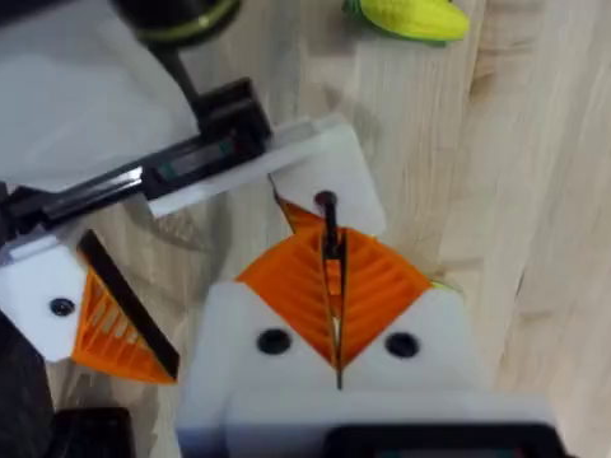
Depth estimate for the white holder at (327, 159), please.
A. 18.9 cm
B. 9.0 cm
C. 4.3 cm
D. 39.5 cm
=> A
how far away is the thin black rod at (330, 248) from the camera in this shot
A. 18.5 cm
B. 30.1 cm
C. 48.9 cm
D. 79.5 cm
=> A
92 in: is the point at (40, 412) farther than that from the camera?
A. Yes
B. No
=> B
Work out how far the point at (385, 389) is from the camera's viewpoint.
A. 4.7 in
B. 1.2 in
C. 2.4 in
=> A
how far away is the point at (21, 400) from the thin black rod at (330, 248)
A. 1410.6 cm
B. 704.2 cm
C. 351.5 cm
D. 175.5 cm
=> D
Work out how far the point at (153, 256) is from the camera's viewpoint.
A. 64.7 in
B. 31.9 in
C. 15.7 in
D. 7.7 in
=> C
